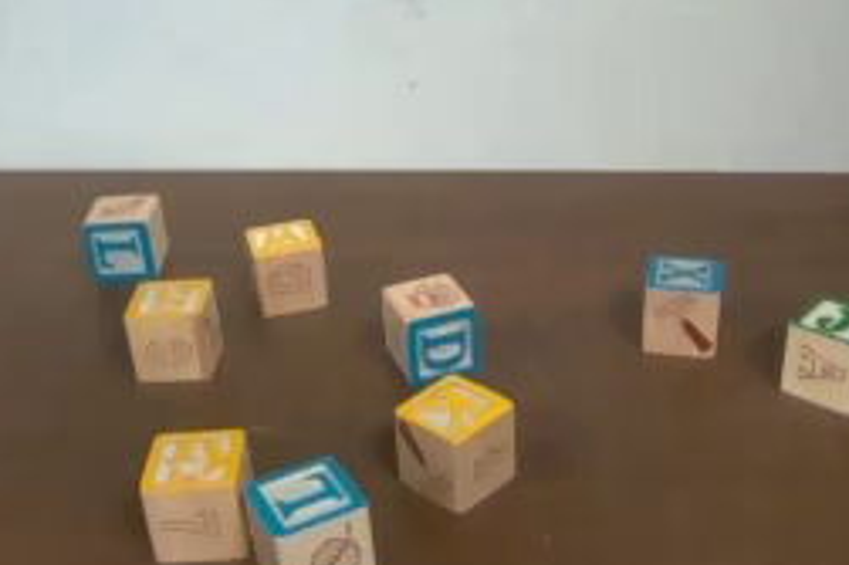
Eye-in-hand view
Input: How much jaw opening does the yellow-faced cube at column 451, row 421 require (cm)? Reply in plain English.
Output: 4.1 centimetres, roughly.
